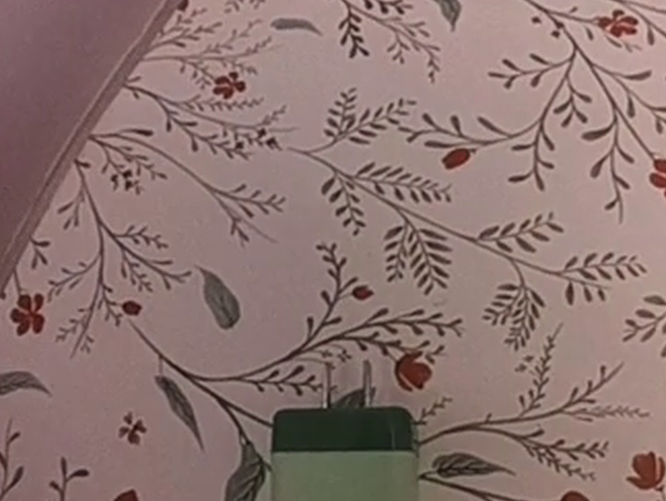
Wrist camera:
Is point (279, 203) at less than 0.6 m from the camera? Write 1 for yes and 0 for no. 1
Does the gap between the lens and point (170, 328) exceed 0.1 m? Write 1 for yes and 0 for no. 1
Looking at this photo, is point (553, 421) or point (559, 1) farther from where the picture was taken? Point (559, 1).
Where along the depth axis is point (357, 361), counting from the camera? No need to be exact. About 0.23 m.
